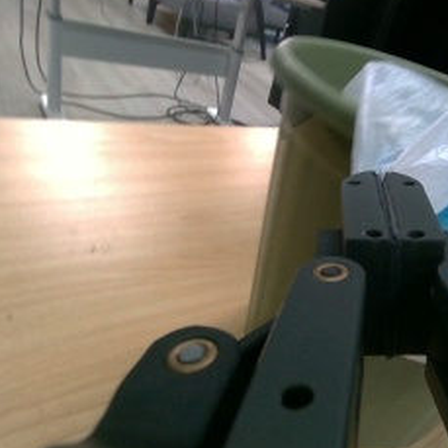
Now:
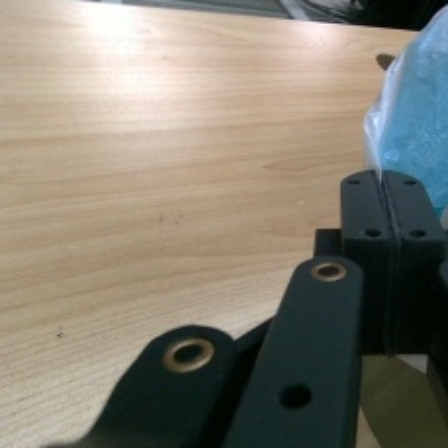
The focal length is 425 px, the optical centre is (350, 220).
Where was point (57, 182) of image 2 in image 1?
[13, 229]
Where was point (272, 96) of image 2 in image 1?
[189, 175]
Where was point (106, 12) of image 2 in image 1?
[57, 126]
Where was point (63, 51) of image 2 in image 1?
[21, 151]
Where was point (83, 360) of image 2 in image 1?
[27, 332]
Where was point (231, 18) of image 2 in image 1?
[159, 127]
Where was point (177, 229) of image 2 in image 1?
[106, 256]
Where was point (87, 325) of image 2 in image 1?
[32, 311]
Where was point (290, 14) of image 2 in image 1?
hidden
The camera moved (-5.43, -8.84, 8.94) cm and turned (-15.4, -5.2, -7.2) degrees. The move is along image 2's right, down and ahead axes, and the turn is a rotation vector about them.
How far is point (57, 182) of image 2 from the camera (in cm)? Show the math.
Match in image 1: (13, 229)
Lens distortion: small
Without the rotation = (13, 229) rotated by (15.4, 5.2, 7.2) degrees = (68, 76)
Disparity in y = 76 - 182 = -106 px
Pixels from centre = 76 - 220 = -144 px
Depth = (focal length · move down - pixels from centre · move ahead) / disparity = (425 · (-8.84) - (-144) · 8.94) / (-106) = (-3757 - (-1287.36)) / (-106) = -2469.64 / (-106) = 23.3 cm
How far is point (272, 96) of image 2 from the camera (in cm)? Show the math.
Match in image 1: (189, 175)
Lens distortion: small
Without the rotation = (189, 175) rotated by (15.4, 5.2, 7.2) degrees = (236, 38)
Disparity in y = 38 - 96 = -58 px
Pixels from centre = 38 - 220 = -182 px
Depth = (focal length · move down - pixels from centre · move ahead) / disparity = (425 · (-8.84) - (-182) · 8.94) / (-58) = (-3757 - (-1627.08)) / (-58) = -2129.92 / (-58) = 36.7 cm
